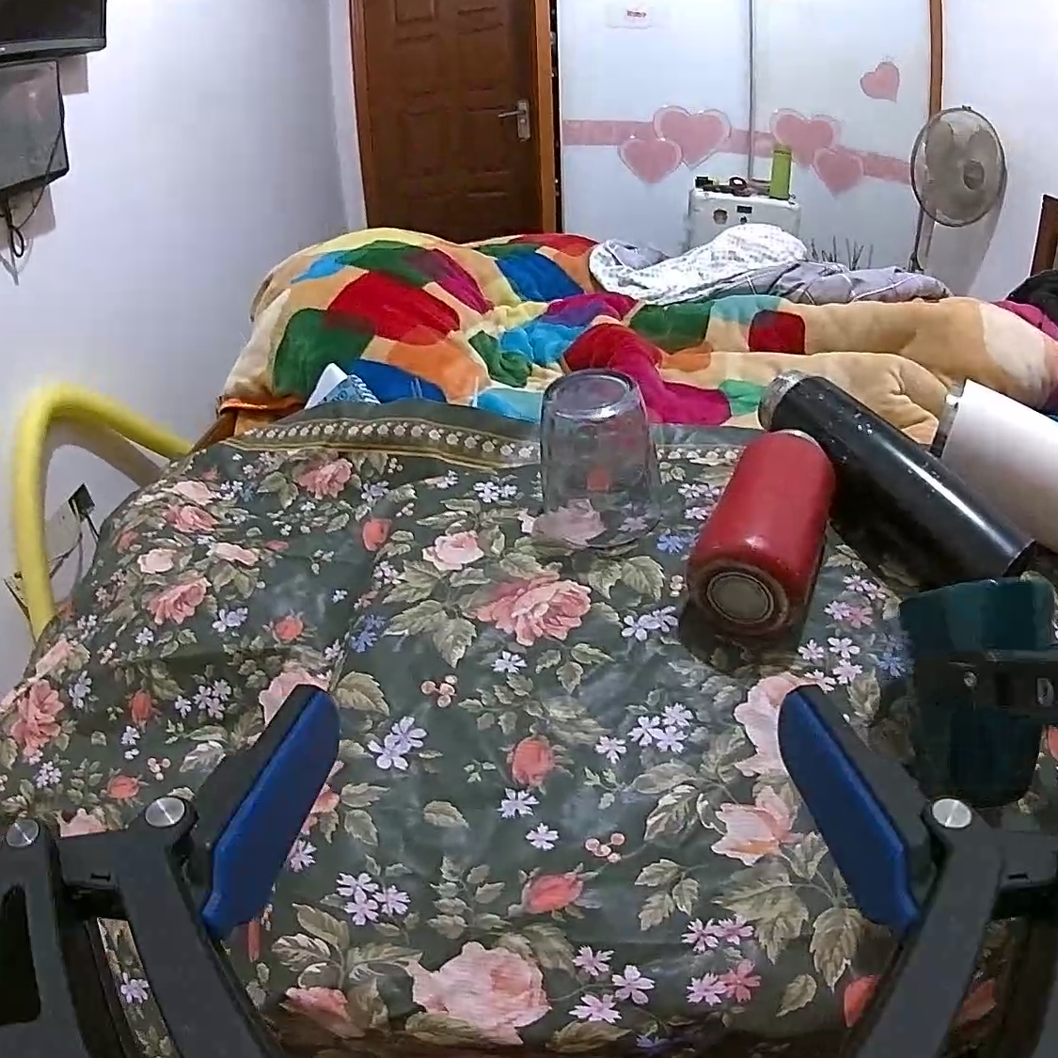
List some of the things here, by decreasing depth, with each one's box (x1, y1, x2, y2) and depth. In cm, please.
1. green bottle: [768, 144, 792, 200]; 149.1 cm
2. electric fan: [910, 106, 1006, 270]; 118.7 cm
3. clear glass cup: [537, 370, 660, 547]; 31.2 cm
4. black thermos bottle: [759, 372, 1036, 586]; 28.7 cm
5. red cylindrical bottle: [687, 430, 835, 638]; 24.2 cm

